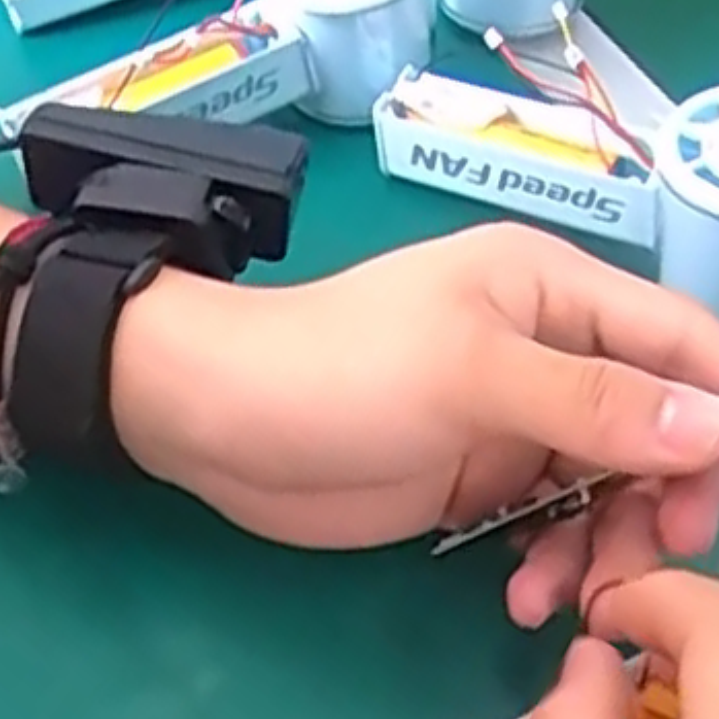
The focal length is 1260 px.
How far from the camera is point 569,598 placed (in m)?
0.29

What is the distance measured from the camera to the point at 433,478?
311 mm

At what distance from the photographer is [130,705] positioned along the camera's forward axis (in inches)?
12.35

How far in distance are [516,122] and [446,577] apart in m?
0.16

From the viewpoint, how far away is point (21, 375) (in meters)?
0.31

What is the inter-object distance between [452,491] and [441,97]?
14.3cm

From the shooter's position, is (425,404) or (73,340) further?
(73,340)

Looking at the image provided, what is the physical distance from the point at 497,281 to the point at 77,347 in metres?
0.10

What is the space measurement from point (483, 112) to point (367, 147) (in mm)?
47

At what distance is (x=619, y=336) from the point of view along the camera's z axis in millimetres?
288

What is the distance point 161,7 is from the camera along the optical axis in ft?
1.47

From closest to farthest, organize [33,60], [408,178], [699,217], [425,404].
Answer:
1. [425,404]
2. [699,217]
3. [408,178]
4. [33,60]

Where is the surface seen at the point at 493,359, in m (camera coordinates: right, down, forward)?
(0.028, 0.000, 0.262)

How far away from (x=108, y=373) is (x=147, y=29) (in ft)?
0.66

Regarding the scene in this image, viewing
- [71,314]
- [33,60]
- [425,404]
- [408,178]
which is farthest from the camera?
[33,60]

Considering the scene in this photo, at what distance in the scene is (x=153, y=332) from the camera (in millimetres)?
293

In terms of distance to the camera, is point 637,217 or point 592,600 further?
point 637,217

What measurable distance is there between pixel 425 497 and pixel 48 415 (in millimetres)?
93

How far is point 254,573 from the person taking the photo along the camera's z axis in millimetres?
320

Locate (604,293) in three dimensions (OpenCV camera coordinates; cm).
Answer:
(5.6, -1.5, 28.7)

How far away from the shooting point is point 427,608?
12.05 inches

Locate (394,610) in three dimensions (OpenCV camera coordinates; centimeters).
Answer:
(0.9, 6.0, 30.9)

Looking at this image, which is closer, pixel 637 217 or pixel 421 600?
pixel 421 600
